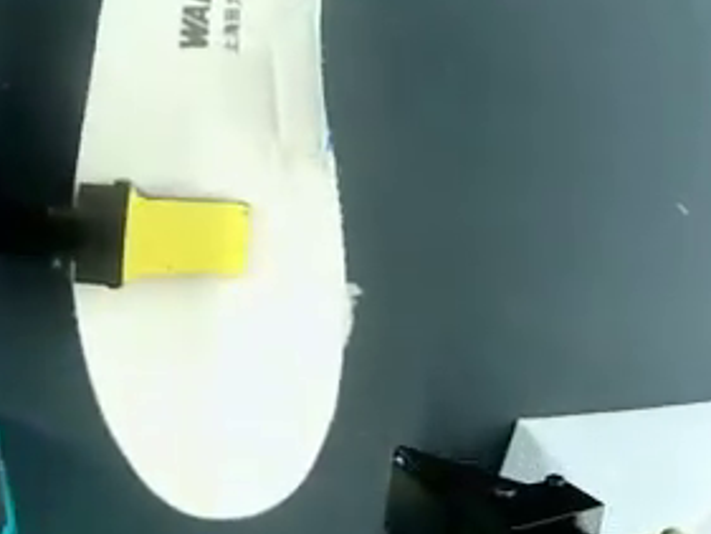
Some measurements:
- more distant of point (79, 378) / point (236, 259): point (79, 378)
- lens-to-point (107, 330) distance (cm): 14.7
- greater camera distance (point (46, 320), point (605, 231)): point (605, 231)
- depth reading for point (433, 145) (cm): 32.0
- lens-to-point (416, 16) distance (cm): 29.6
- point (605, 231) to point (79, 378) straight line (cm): 38.4
